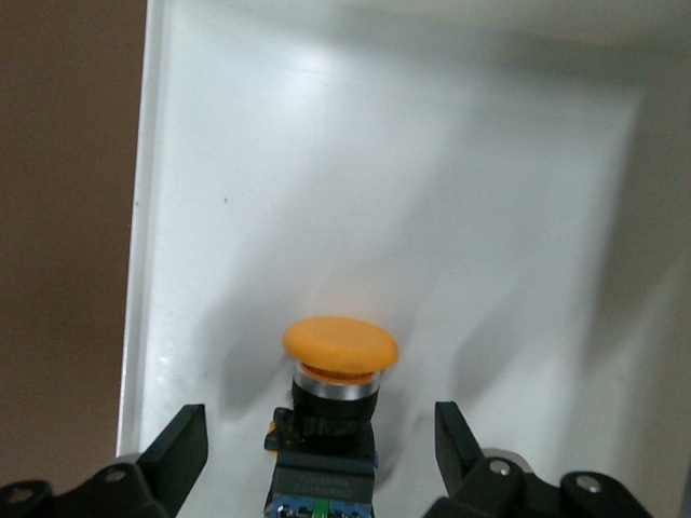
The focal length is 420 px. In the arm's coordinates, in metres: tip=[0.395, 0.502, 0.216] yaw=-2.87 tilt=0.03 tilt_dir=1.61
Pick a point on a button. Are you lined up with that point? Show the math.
Button: pixel (339, 348)
Going straight down, the gripper lands at: (320, 412)
Gap right in the image ~ 0.009 m
Gap up in the image ~ 0.036 m
Image right, in the arm's axes = (cos(yaw), sin(yaw)) = (cos(-2.87), sin(-2.87)) = (-0.963, -0.268)
Image up, in the arm's axes = (-sin(yaw), cos(yaw)) = (0.268, -0.963)
Move = gap right * image right + gap up * image up = 0.009 * (-0.963, -0.268) + 0.036 * (0.268, -0.963) = (0.001, -0.037) m
Goal = tip + move = (0.395, 0.502) + (0.001, -0.037) = (0.396, 0.465) m
Distance to move = sqrt(0.001**2 + (-0.037)**2) = 0.037 m
Lined up (within 0.02 m)? 0.037 >= 0.02, so no
